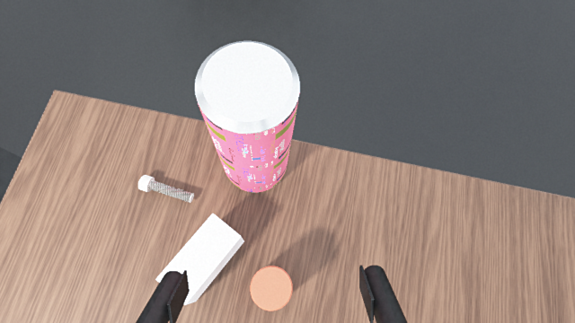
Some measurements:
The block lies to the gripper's left.
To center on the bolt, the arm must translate left.
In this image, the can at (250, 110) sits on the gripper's left.
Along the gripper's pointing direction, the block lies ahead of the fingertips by 9 centimeters.
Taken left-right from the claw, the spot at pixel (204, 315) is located 6 centimeters left.
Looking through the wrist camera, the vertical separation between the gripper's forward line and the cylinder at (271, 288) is 6 centimeters down.
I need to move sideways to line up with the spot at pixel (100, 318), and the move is 13 centimeters left.
